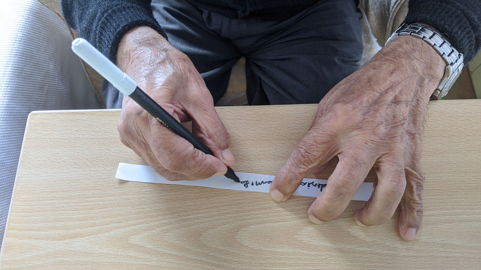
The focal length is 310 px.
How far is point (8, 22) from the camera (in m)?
0.38
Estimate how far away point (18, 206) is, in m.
0.27
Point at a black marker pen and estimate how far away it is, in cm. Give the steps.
Position in the image: (136, 93)
Edges: (71, 42), (239, 180)
Span in the image = sqrt((239 - 71)^2 + (180 - 42)^2) = 217 px
Real span: about 13.8 cm
Distance = focal length * real span / span in the image = 310 * 13.8 / 217 = 19.7 cm
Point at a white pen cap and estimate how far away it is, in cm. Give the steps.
Position in the image: (103, 66)
Edges: (73, 40), (133, 91)
Span in the image = sqrt((133 - 73)^2 + (91 - 40)^2) = 79 px
Real span: about 4.6 cm
Distance = focal length * real span / span in the image = 310 * 4.6 / 79 = 18.1 cm
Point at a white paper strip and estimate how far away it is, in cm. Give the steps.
Position in the image: (229, 184)
Edges: (115, 174), (371, 191)
Span in the image = sqrt((371 - 115)^2 + (191 - 174)^2) = 257 px
Real span: about 22.0 cm
Distance = focal length * real span / span in the image = 310 * 22.0 / 257 = 26.5 cm
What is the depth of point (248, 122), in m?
0.29
